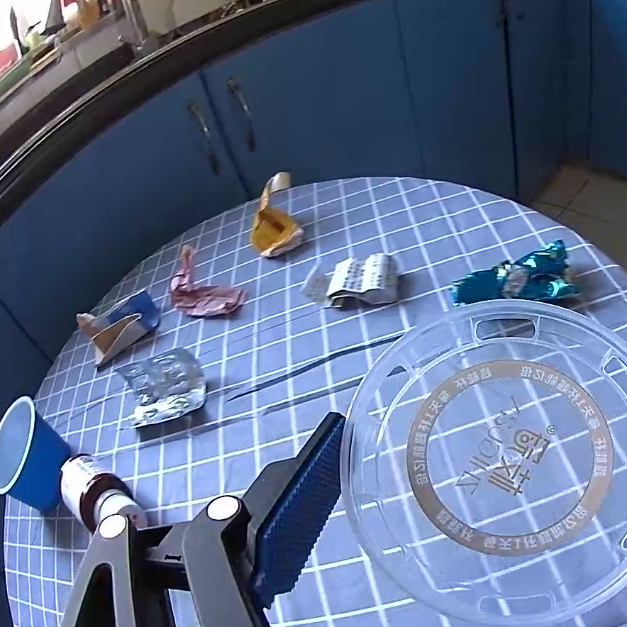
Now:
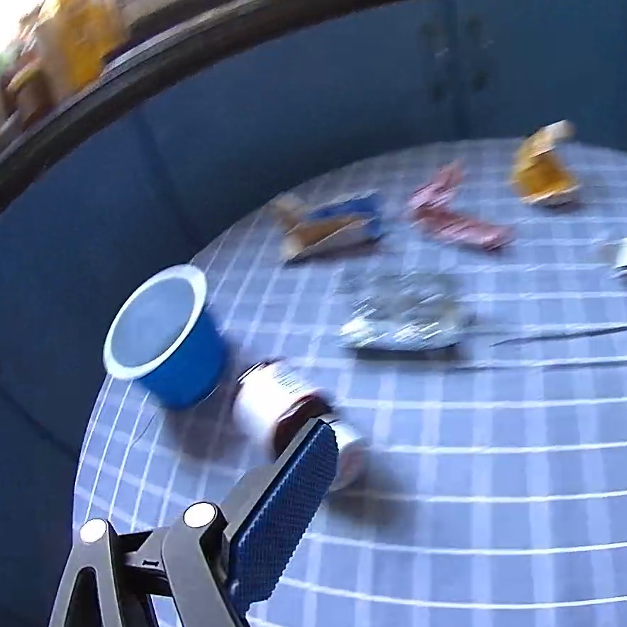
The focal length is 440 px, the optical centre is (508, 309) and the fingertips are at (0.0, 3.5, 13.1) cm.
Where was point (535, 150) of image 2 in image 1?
[261, 208]
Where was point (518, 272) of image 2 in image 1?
[252, 327]
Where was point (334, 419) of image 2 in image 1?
[116, 492]
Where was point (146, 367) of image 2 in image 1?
[11, 483]
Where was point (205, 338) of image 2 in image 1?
[48, 448]
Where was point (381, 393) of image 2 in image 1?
[160, 463]
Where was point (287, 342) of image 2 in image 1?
[102, 435]
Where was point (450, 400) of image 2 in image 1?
[199, 458]
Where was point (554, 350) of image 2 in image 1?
[276, 392]
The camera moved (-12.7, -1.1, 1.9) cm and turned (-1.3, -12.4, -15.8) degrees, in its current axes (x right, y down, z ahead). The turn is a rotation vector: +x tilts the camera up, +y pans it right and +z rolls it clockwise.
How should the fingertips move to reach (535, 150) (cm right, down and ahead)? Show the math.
Match in image 1: (261, 208)
Lens distortion: too large to triangulate
Estimated depth ≈ 33.8 cm
Right of the camera ≈ 2.1 cm
Down from the camera ≈ -12.8 cm
Offset = (right, down, depth) − fingertips = (2.1, -12.8, 33.8) − (0.0, 3.5, 13.1) = (2.1, -16.3, 20.7) cm
Would closing now pinch that exact spot? no
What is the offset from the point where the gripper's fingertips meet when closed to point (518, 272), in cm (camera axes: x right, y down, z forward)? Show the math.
Match in image 1: (252, 327)
Lens distortion: too large to triangulate
Estimated depth ≈ 29.2 cm
Right of the camera = (x − centre x) × depth ÷ focal length = (518 − 508) × 29.2 ÷ 440 = 0.7 cm
Down from the camera = (y − centre y) × depth ÷ focal length = (272 − 309) × 29.2 ÷ 440 = -2.5 cm
Offset = (right, down, depth) − fingertips = (0.7, -2.5, 29.2) − (0.0, 3.5, 13.1) = (0.7, -6.0, 16.1) cm
Would closing now pinch that exact spot? no
